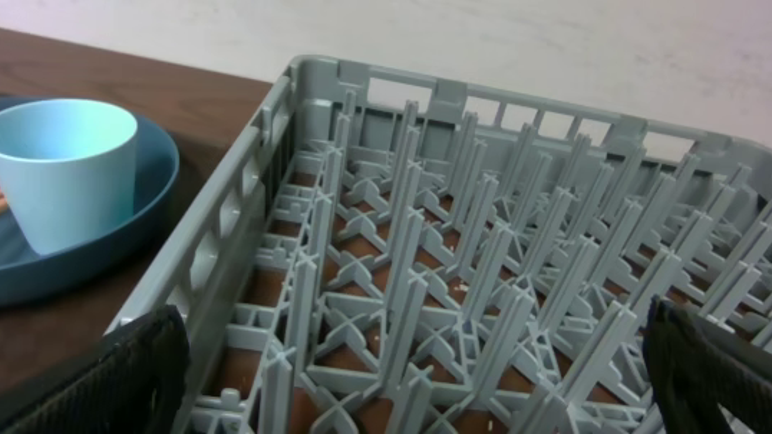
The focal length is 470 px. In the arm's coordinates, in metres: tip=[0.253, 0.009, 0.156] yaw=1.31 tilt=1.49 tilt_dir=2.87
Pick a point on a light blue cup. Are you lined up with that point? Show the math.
Light blue cup: pixel (56, 144)
Spot straight below the gripper: below the image
Gap right in the image ≈ -0.209 m
Gap up in the image ≈ 0.195 m
Image right, in the arm's axes = (cos(yaw), sin(yaw)) = (cos(1.31), sin(1.31)) = (0.258, 0.966)
Image up, in the arm's axes = (-sin(yaw), cos(yaw)) = (-0.966, 0.258)
Move = gap right × image right + gap up × image up = -0.209 × (0.258, 0.966) + 0.195 × (-0.966, 0.258) = (-0.242, -0.152) m
New position = tip + move = (0.253, 0.009) + (-0.242, -0.152) = (0.011, -0.143) m
Distance to move = √((-0.242)² + (-0.152)²) = 0.286 m
Lined up (within 0.02 m)? 0.286 ≥ 0.02, so no
